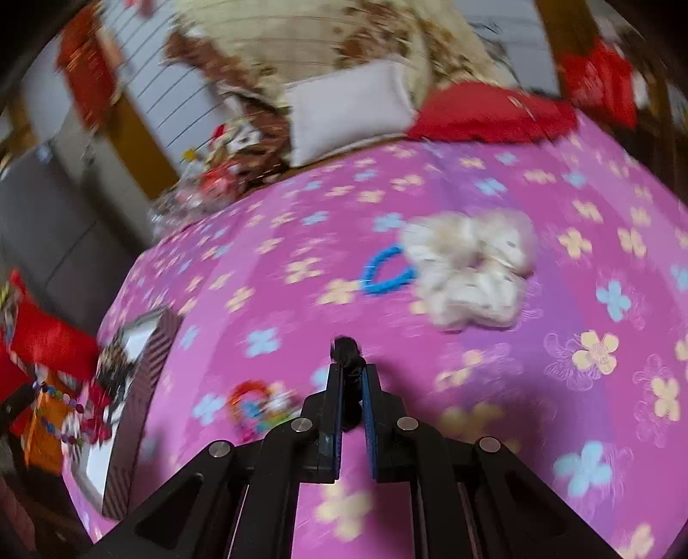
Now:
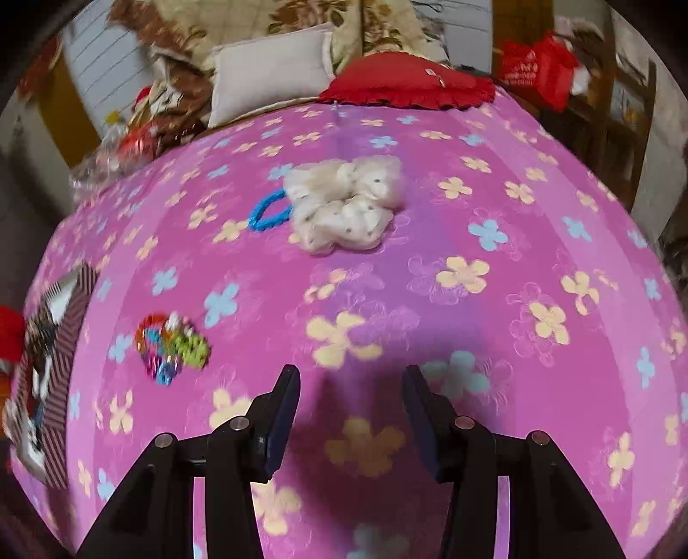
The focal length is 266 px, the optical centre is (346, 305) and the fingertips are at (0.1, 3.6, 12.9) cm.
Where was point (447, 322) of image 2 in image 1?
[582, 411]
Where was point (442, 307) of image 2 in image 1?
[578, 394]
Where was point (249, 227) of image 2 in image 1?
[361, 290]
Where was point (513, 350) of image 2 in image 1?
[635, 434]
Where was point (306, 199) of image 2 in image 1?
[432, 264]
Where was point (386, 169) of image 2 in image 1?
[517, 229]
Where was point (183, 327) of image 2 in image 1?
[290, 408]
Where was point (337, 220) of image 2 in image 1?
[475, 294]
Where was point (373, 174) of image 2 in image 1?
[504, 236]
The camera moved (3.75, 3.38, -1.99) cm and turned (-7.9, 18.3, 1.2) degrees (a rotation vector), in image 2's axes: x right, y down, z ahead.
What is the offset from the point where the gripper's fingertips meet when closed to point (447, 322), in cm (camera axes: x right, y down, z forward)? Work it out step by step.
Match in image 1: (582, 411)
Lens distortion: too large to triangulate
Depth by eye ≈ 17.5 cm
Right of the camera ≈ 7.0 cm
Down from the camera ≈ 1.2 cm
Offset = (right, down, depth) − fingertips = (7.0, 1.2, 17.5) − (0.1, 3.6, 12.9) = (6.9, -2.4, 4.6) cm
Between the fingers? no
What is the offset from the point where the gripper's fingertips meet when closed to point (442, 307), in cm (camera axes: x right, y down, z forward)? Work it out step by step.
Match in image 1: (578, 394)
Lens distortion: too large to triangulate
Depth by eye ≈ 18.2 cm
Right of the camera ≈ 6.9 cm
Down from the camera ≈ 0.2 cm
Offset = (right, down, depth) − fingertips = (6.9, 0.2, 18.2) − (0.1, 3.6, 12.9) = (6.8, -3.4, 5.3) cm
Between the fingers? no
